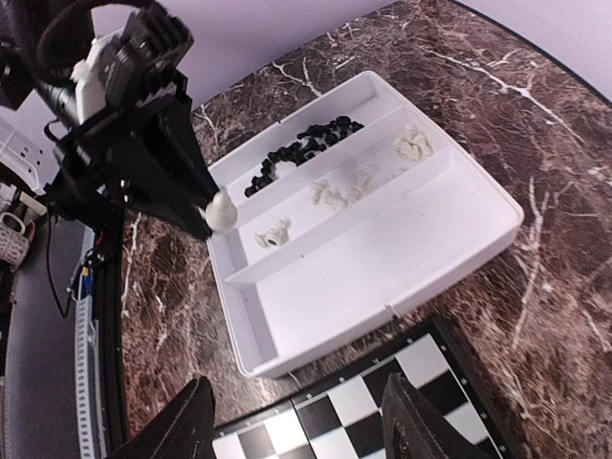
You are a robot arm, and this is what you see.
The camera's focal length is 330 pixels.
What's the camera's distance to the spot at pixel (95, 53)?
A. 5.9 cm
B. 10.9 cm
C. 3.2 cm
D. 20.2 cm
B
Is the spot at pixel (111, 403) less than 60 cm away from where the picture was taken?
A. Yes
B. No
A
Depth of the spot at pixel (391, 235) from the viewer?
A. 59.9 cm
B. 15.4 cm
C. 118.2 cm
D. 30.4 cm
D
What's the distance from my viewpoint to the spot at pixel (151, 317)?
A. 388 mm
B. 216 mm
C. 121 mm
A
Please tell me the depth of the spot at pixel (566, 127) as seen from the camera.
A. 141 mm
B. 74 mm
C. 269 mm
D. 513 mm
C
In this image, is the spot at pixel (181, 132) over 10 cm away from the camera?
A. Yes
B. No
A
